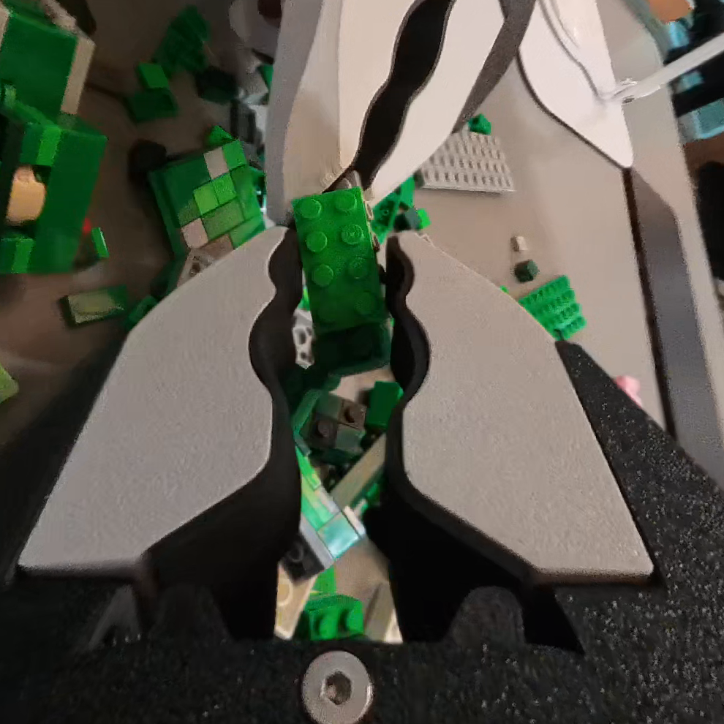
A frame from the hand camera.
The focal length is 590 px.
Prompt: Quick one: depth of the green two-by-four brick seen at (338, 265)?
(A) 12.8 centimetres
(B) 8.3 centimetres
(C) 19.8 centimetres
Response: (A)

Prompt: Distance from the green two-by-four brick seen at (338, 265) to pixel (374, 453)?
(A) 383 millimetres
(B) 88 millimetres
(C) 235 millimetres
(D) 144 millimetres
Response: (B)

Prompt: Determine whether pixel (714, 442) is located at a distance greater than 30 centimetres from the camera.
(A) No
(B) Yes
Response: (B)

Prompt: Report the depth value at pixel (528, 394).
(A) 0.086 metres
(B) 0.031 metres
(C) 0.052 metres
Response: (A)

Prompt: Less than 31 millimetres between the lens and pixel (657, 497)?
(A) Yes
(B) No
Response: (B)

